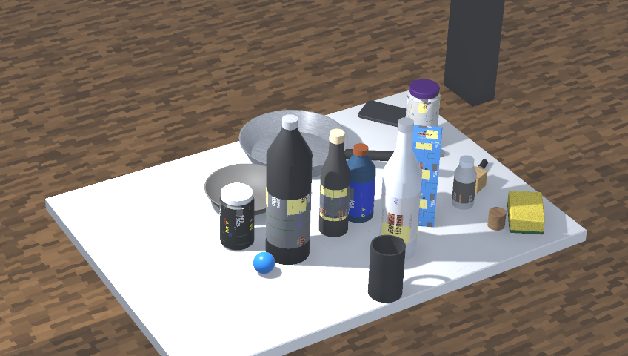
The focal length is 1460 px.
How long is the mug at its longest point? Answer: 0.13 m
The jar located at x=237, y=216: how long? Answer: 0.13 m
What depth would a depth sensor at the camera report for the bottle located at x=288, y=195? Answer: 2.79 m
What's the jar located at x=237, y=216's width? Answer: 0.07 m
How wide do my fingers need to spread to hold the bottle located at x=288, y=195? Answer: 0.09 m
